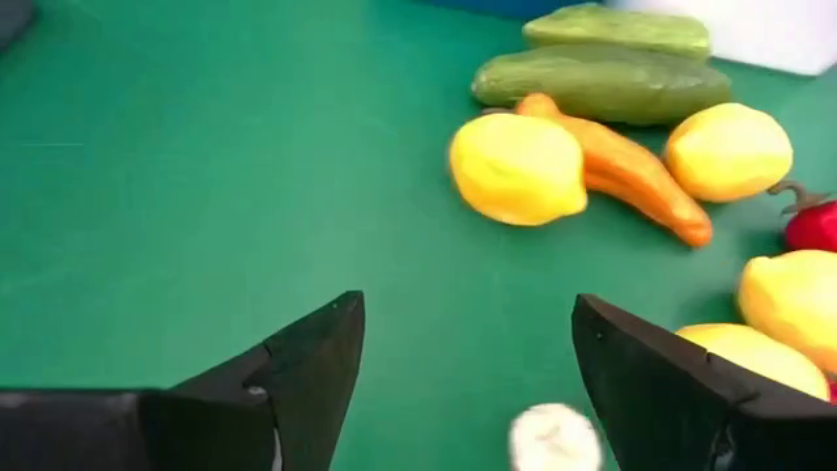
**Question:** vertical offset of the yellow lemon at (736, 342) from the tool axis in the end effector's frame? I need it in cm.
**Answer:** Down: 3.2 centimeters.

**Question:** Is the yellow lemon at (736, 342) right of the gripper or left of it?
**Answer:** Right.

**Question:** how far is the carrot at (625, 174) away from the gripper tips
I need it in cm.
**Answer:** 14.9 centimeters.

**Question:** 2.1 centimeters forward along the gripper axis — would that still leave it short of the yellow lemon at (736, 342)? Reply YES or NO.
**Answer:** YES.

